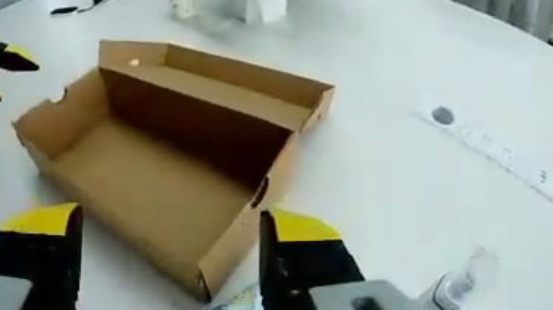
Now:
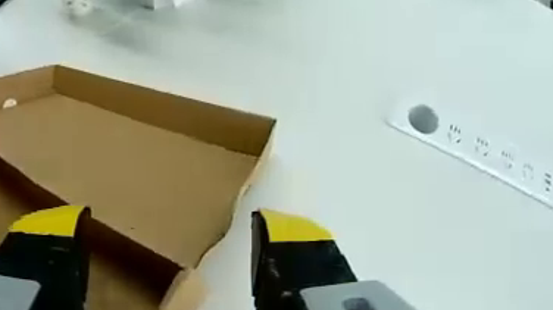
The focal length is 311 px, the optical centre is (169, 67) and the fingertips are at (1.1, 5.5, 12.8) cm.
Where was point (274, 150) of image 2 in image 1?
[330, 110]
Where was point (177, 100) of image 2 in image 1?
[259, 69]
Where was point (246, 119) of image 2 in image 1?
[310, 84]
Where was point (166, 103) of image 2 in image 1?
[251, 71]
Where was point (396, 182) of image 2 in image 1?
[418, 151]
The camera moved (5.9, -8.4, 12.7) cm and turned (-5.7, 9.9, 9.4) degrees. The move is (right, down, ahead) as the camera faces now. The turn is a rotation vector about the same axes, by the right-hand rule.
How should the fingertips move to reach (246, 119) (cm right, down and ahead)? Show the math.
Match in image 1: (310, 84)
Lens distortion: small
Without the rotation = (310, 84) rotated by (5.7, -9.9, -9.4) degrees = (248, 35)
Parallax in y = 35 - 119 = -84 px
Pixels from centre = 35 - 67 = -32 px
Depth = (focal length * move down - pixels from centre * move ahead) / parallax = (311 * (-8.4) - (-32) * 12.7) / (-84) = (-2612.4 - (-406.4)) / (-84) = -2206 / (-84) = 26.3 cm
Right of the camera: about 6.7 cm
Down from the camera: about 4.5 cm
Offset = (right, down, depth) - fingertips = (6.7, 4.5, 26.3) - (1.1, 5.5, 12.8) = (5.6, -1.0, 13.5) cm
Is that point where the fingertips would close? no
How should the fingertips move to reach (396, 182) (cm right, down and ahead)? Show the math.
Match in image 1: (418, 151)
Lens distortion: too large to triangulate
Depth: about 21.8 cm
Right of the camera: about 21.1 cm
Down from the camera: about 10.8 cm
Offset = (right, down, depth) - fingertips = (21.1, 10.8, 21.8) - (1.1, 5.5, 12.8) = (20.0, 5.3, 9.0) cm
Is that point where the fingertips would close? no
